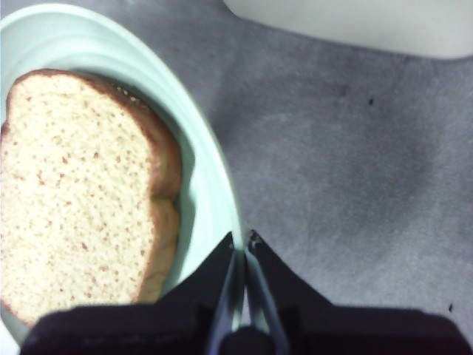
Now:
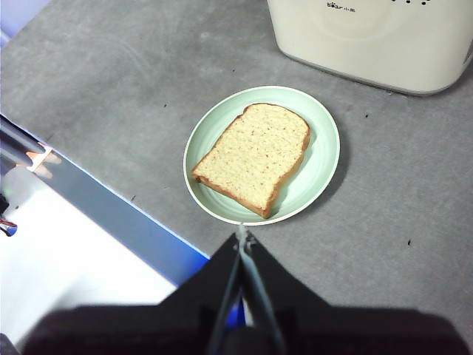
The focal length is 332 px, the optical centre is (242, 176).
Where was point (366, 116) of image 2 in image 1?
[371, 102]
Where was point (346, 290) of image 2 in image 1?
out of view
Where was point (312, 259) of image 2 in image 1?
hidden
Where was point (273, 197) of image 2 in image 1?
hidden
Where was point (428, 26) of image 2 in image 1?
out of view
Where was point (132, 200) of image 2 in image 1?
hidden
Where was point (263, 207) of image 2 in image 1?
hidden
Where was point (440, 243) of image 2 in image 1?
out of view
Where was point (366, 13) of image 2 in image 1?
out of view
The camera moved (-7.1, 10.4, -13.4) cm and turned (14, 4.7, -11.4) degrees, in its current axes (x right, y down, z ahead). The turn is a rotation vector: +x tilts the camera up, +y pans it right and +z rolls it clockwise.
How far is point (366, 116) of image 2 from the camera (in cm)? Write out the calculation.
Match in image 1: (371, 102)
Lens distortion: small
Corrected for the turn = (371, 102) rotated by (-14, -4.7, 11.4) degrees = (343, 208)
Parallax in y = 208 - 116 = 92 px
Pixels from centre = 208 - 176 = 32 px
Depth = (focal length · move down - pixels from centre · move ahead) / parallax = (332 · 10.4 - 32 · (-13.4)) / 92 = (3452.8 - (-428.8)) / 92 = 3881.6 / 92 = 42.2 cm
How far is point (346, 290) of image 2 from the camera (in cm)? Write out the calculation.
Match in image 1: out of view, so can't triangulate
Depth by eye ≈ 34.4 cm
